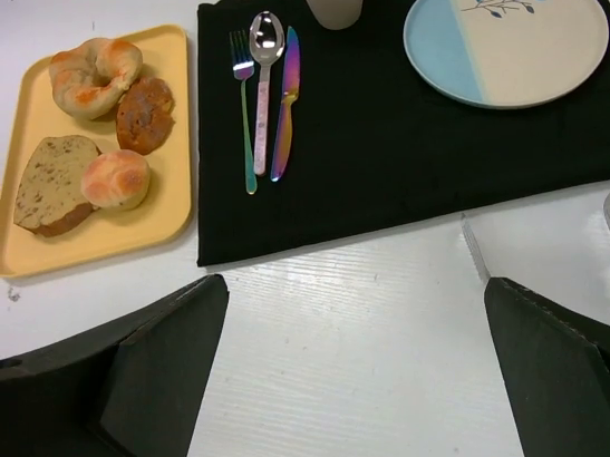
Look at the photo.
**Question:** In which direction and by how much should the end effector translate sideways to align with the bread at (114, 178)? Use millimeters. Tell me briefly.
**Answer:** Roughly 234mm to the left for the bread at (114, 178).

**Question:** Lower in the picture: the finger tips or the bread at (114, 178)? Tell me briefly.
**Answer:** In the picture, the finger tips appear lower than the bread at (114, 178).

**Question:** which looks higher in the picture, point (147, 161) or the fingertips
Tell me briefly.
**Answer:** In the picture, point (147, 161) appears higher than the fingertips.

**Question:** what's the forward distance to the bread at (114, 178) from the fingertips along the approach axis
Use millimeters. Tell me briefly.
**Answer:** 228mm in the pointing direction.

